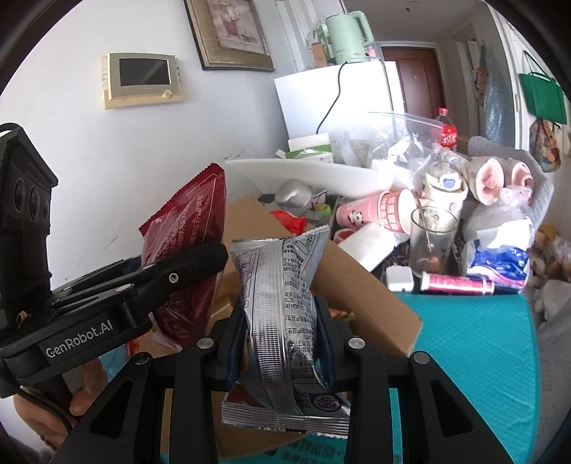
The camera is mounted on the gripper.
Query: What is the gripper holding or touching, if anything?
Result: The gripper is holding a silver foil packet between its black fingers.
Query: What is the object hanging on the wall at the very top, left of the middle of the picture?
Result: A framed picture
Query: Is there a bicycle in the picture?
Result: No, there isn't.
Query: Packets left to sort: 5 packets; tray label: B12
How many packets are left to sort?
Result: There are 5 packets left to sort.
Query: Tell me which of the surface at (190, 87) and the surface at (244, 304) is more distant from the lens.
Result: My answer is the surface at (190, 87).
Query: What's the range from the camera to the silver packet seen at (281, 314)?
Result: That's 88 mm.
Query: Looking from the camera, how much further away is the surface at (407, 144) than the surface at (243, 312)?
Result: I'd say 301 mm.
